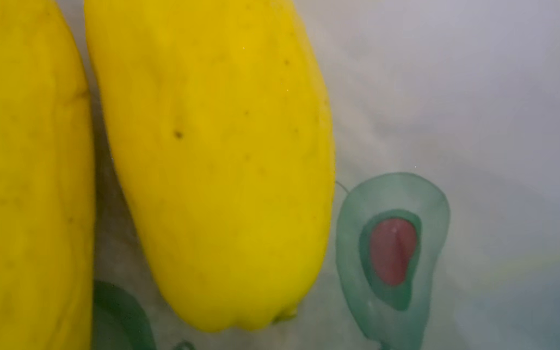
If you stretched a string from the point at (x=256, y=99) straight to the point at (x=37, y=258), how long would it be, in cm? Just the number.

5

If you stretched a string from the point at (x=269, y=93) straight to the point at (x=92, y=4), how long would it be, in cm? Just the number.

4

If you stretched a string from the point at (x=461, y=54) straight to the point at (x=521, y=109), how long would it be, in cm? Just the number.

3

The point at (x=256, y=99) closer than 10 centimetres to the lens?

yes

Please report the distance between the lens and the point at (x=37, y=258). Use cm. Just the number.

6

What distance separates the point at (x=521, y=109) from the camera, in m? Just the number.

0.16

